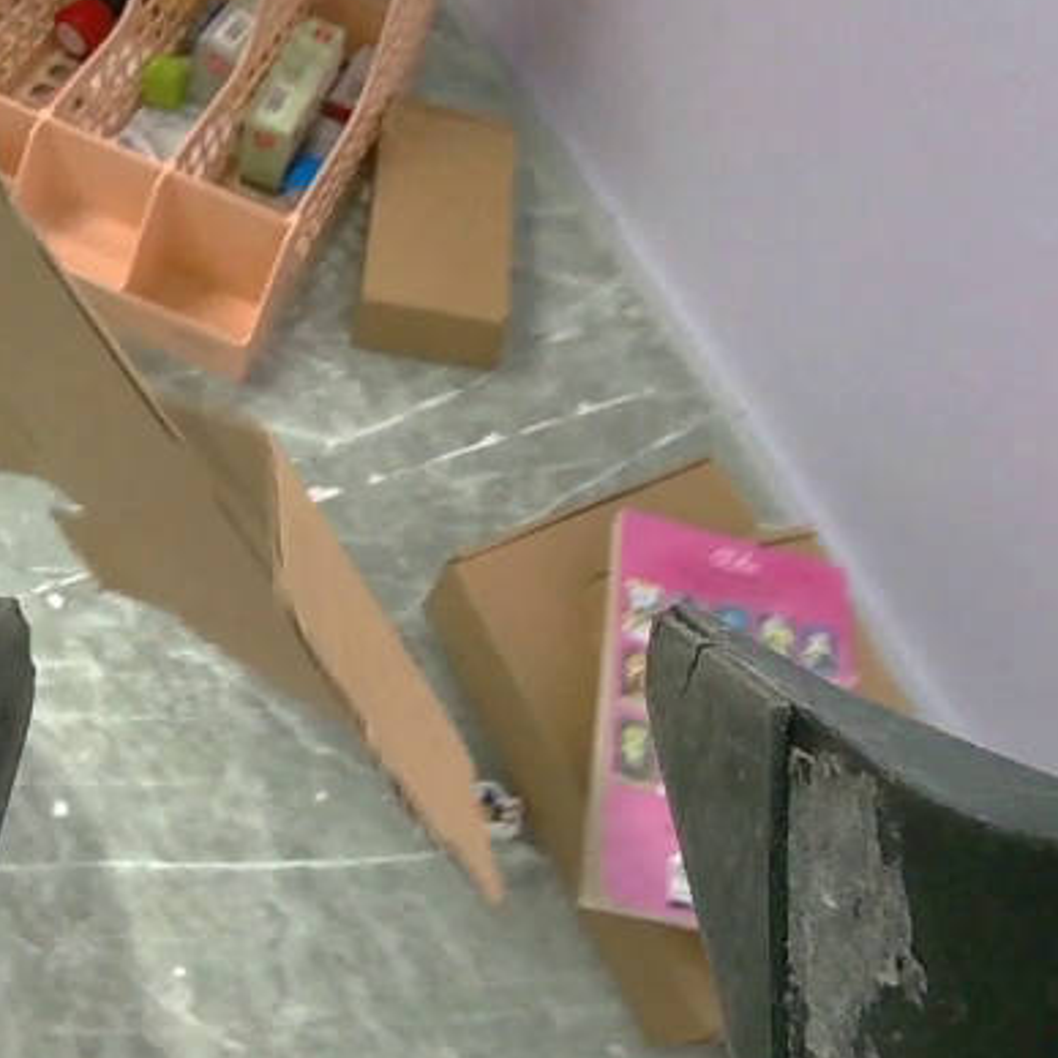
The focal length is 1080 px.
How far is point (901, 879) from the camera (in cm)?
8.4
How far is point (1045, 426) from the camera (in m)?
0.541
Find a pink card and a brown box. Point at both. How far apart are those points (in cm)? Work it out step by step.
Pink card: at (786, 598), depth ~ 55.3 cm
Brown box: at (434, 290), depth ~ 67.1 cm
Difference across the image ~ 25.2 cm
Depth difference = 67.1 - 55.3 = 11.8 cm
Total distance = sqrt(difference across the image**2 + depth difference**2) = sqrt(25.2**2 + 11.8**2) = 27.8 cm
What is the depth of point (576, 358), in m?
0.732
